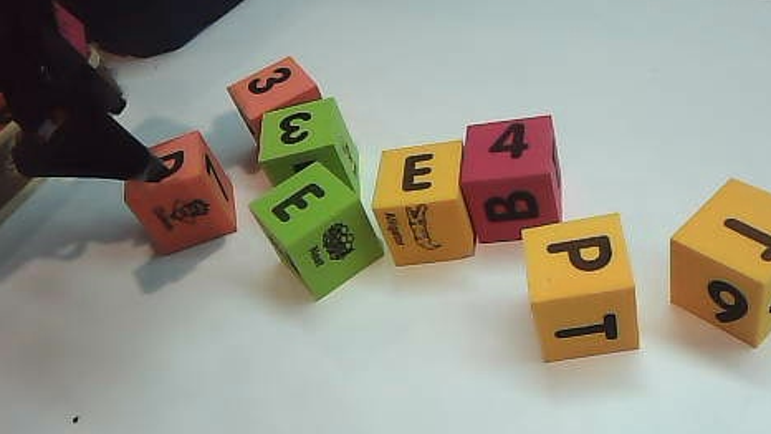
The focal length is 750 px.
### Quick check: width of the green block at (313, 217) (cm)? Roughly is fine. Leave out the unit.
6

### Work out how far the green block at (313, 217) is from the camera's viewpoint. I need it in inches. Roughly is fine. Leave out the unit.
17

